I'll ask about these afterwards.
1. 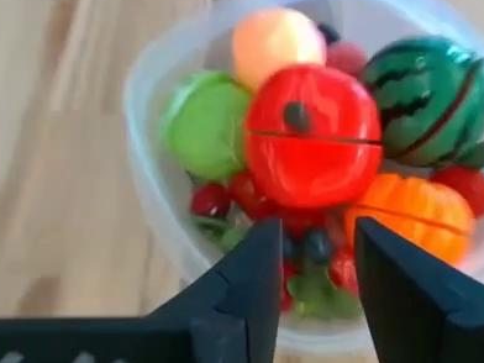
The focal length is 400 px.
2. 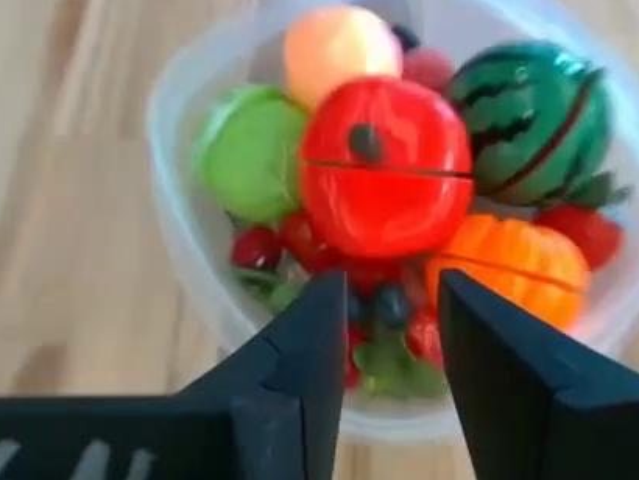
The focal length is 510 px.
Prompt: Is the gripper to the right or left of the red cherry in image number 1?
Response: left

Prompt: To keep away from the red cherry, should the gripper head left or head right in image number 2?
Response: left

